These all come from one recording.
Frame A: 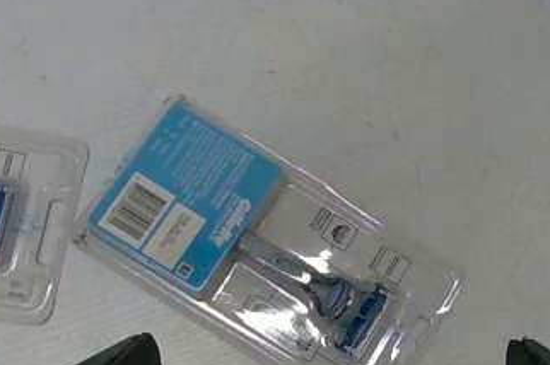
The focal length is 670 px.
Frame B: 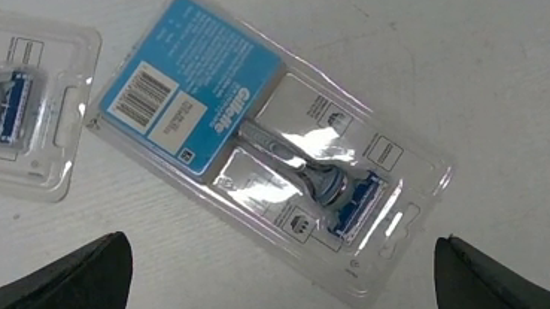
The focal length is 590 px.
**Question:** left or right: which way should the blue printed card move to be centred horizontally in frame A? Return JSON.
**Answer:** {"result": "right"}

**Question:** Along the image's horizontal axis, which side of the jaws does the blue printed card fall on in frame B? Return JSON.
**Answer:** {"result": "left"}

